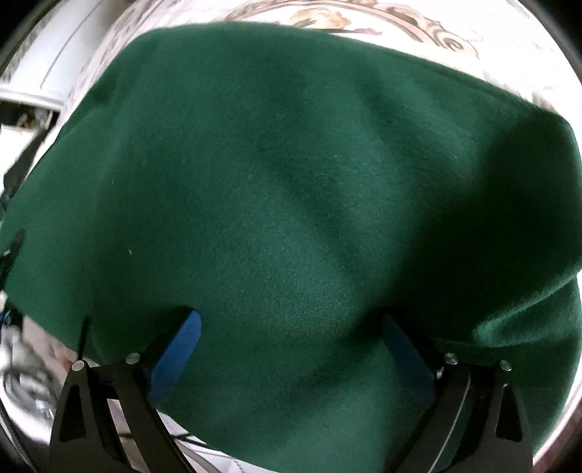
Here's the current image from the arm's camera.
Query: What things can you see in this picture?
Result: Dark green fabric, a pale patterned surface, black gripper fingers with blue tips, and blurry white and dark items at the left
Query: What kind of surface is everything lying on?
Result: A pale, patterned surface, possibly cloth
Query: Give me the depth of the spot at pixel (213, 74). Reply in plain English.
Result: From the viewpoint of this photo, the spot at pixel (213, 74) is 0.115 m away.
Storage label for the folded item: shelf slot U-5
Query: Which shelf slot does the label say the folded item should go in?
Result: The label says it should go in shelf slot U-5.
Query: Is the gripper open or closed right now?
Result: Open
Query: How far is the green garment at (291, 181) from me, looking through this camera? Reply in plain English.
Result: The camera is separated from the green garment at (291, 181) by 0.110 m.
Query: Determine whether the spot at pixel (291, 115) is located at a distance greater than 0.07 m from the camera. Answer yes or no.
Result: yes
